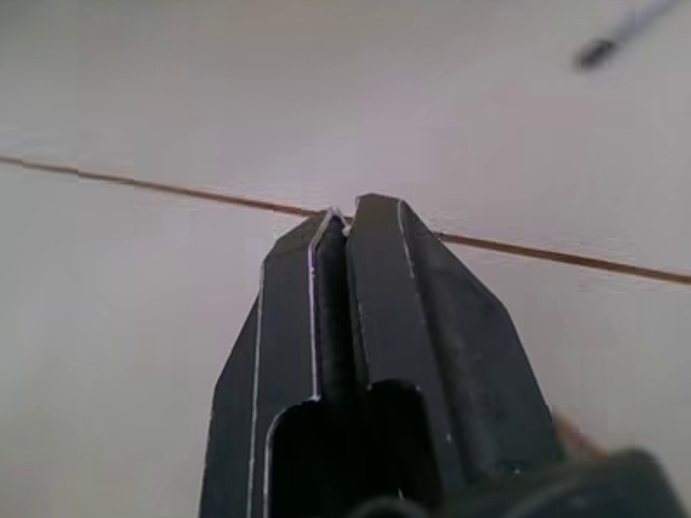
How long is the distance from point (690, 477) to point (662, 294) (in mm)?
48

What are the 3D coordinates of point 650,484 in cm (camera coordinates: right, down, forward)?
(2.2, 1.7, 5.4)

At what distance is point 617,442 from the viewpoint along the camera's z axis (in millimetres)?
161

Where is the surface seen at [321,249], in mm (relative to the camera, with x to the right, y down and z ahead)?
(-3, -1, 82)

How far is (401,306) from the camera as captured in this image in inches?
2.74

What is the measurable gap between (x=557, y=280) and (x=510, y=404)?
13.4 centimetres

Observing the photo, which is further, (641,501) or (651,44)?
(651,44)

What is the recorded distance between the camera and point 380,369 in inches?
2.55

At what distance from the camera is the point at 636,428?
0.163m

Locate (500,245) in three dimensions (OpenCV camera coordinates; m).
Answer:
(0.044, -0.004, 0.198)

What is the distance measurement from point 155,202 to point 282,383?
214mm

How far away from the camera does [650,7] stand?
25.9cm

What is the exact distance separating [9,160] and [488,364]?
306 mm

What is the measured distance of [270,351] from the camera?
7.1cm

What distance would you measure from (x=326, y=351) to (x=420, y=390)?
12mm

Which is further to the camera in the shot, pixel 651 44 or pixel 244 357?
pixel 651 44

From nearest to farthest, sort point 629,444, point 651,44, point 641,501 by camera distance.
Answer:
1. point 641,501
2. point 629,444
3. point 651,44

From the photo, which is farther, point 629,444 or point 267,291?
point 629,444

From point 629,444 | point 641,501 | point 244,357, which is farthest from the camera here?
point 629,444

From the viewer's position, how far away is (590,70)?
24.0 cm

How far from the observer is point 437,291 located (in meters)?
0.072

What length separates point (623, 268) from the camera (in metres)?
0.191

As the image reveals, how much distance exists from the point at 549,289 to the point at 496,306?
0.394 ft
